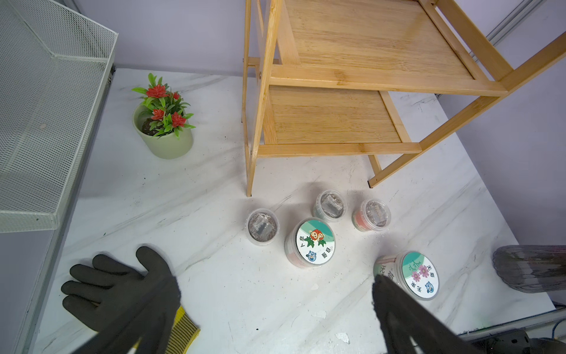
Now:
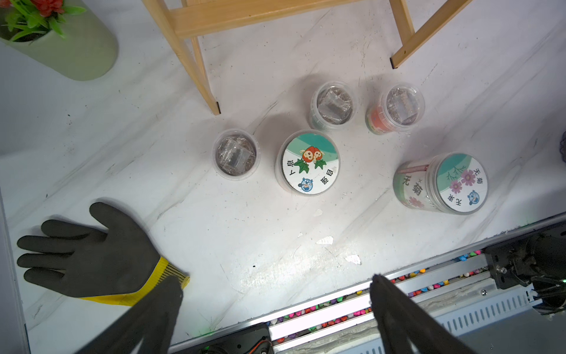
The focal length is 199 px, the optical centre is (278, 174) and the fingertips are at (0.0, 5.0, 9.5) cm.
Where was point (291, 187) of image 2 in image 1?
[300, 257]
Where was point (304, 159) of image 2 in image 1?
[311, 237]
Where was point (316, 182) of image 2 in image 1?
[318, 255]
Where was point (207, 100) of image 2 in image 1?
[249, 187]
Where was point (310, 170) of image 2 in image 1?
[314, 245]
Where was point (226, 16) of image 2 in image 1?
[284, 152]
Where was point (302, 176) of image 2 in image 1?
[309, 249]
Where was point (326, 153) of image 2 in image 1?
[326, 236]
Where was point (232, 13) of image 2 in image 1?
[287, 151]
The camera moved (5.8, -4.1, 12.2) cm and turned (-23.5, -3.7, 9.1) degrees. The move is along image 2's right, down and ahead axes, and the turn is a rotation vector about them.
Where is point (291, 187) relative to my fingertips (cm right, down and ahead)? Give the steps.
Match in image 1: (300, 257)
Lens distortion: small
Corrected for the turn = (300, 257) rotated by (23.5, 3.7, -9.1) degrees = (317, 167)
Shift in x = 317 − 291 = 26 px
Pixels from centre = 317 − 278 = 39 px
Depth = (focal length × move right − pixels from centre × move ahead) / shift = (199 × 5.8 − 39 × 12.2) / 26 = (1154.2 − 475.8) / 26 = 678.4 / 26 = 26.1 cm
Right of the camera = (x − centre x) × depth / focal length = (291 − 278) × 26.1 / 199 = 1.7 cm
Down from the camera = (y − centre y) × depth / focal length = (187 − 174) × 26.1 / 199 = 1.7 cm
From the fingertips = (right, down, depth) − fingertips = (1.7, 1.7, 26.1) − (0.0, 5.0, 9.5) = (1.7, -3.3, 16.6) cm
Between the fingers? no
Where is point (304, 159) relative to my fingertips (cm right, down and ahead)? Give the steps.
Match in image 1: (311, 237)
Lens distortion: small
Corrected for the turn = (311, 237) rotated by (23.5, 3.7, -9.1) degrees = (326, 147)
Shift in x = 326 − 304 = 22 px
Pixels from centre = 326 − 278 = 48 px
Depth = (focal length × move right − pixels from centre × move ahead) / shift = (199 × 5.8 − 48 × 12.2) / 22 = (1154.2 − 585.6) / 22 = 568.6 / 22 = 25.8 cm
Right of the camera = (x − centre x) × depth / focal length = (304 − 278) × 25.8 / 199 = 3.4 cm
Down from the camera = (y − centre y) × depth / focal length = (159 − 174) × 25.8 / 199 = -1.9 cm
From the fingertips = (right, down, depth) − fingertips = (3.4, -1.9, 25.8) − (0.0, 5.0, 9.5) = (3.4, -6.9, 16.3) cm
Between the fingers? no
